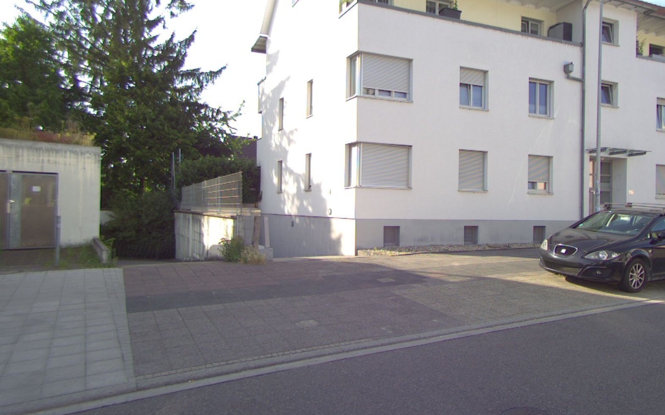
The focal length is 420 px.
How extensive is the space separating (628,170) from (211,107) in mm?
24207

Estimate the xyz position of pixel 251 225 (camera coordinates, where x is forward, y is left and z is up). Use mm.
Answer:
(9691, 1845, -392)

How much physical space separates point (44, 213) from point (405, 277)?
32.9 feet

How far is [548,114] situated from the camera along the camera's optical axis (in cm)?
1550

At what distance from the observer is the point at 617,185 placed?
16.8 metres

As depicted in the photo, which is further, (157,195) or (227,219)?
(157,195)

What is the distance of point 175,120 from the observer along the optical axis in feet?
84.0

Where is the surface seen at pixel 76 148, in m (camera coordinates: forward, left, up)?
(11.97, 7.17, 1.59)

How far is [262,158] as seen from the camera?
2096 centimetres

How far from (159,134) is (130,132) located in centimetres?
147

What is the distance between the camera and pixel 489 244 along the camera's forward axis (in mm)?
13482

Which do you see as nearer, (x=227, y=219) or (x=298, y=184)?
(x=227, y=219)

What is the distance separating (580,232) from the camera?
7788 millimetres

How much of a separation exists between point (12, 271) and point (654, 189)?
22042mm

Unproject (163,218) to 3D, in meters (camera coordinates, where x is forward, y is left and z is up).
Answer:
(22.27, 8.88, -0.56)

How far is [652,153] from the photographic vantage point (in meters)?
17.1

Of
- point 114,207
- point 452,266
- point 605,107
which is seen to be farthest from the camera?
point 114,207

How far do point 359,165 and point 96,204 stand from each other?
778 cm

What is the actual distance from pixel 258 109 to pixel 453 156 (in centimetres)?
1175

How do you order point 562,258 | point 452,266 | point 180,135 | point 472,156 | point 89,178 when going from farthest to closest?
point 180,135 > point 472,156 > point 89,178 > point 452,266 > point 562,258

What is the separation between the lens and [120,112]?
22726 mm

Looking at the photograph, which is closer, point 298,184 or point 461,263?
point 461,263

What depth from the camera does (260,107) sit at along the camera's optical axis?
21274 mm
